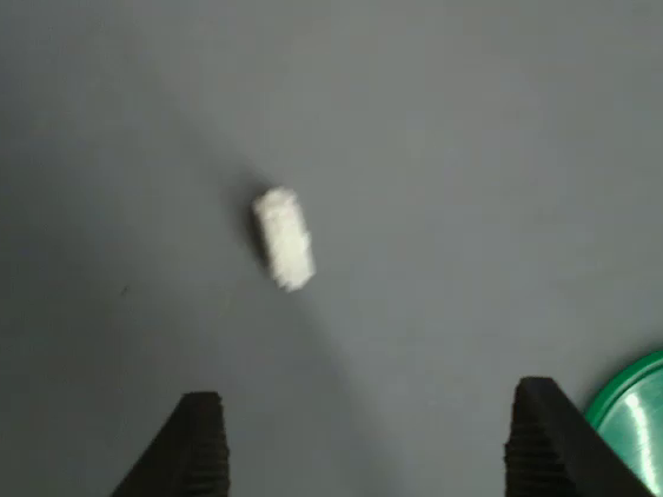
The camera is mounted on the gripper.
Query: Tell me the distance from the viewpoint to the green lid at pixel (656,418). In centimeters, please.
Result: About 27.3 centimetres
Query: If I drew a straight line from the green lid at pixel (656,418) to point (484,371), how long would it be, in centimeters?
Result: About 7.2 centimetres
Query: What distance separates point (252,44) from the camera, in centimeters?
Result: About 21.9 centimetres
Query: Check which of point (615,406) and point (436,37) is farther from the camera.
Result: Point (615,406)
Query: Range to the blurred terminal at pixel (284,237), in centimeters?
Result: About 21.2 centimetres
